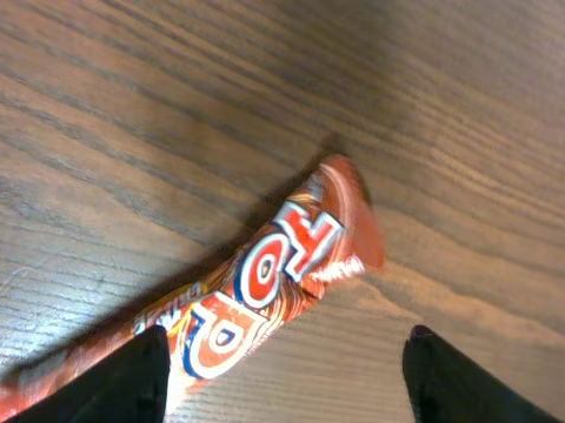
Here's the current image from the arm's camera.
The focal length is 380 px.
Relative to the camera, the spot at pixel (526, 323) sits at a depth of 231 millimetres.
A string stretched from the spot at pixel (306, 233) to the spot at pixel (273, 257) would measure 18 millimetres.
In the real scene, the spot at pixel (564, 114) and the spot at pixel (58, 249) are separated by 275 millimetres, point to point.
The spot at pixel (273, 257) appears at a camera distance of 157 millimetres.
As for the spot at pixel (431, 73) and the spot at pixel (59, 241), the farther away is the spot at pixel (431, 73).
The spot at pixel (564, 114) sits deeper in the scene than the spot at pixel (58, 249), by 69 millimetres.
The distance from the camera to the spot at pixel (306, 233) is 163 millimetres.
